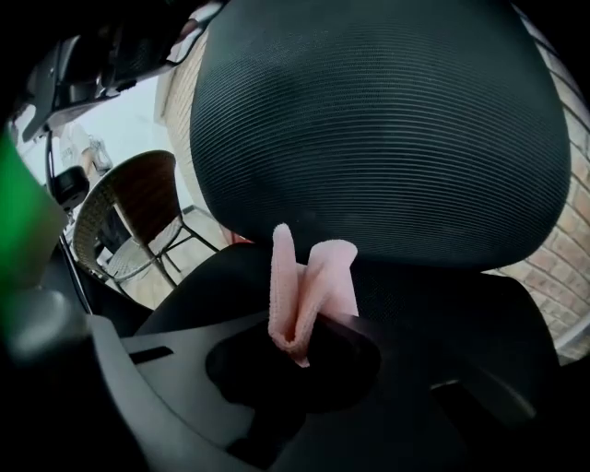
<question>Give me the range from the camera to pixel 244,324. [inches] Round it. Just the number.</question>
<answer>3</answer>
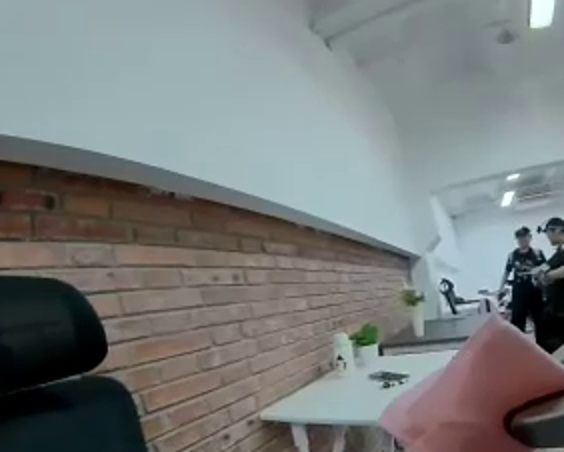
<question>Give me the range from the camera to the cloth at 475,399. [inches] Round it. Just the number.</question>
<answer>5</answer>
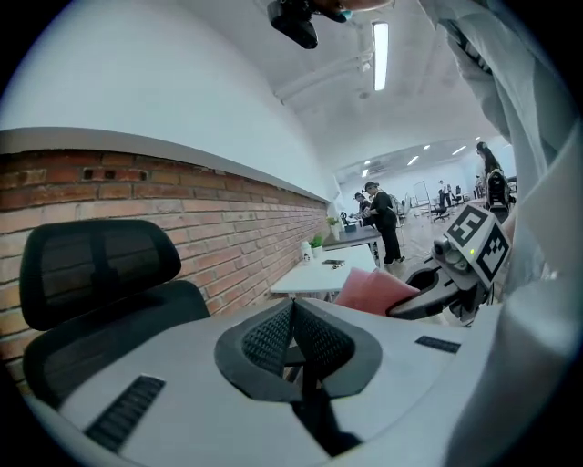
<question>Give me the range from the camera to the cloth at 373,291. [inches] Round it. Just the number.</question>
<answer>6</answer>
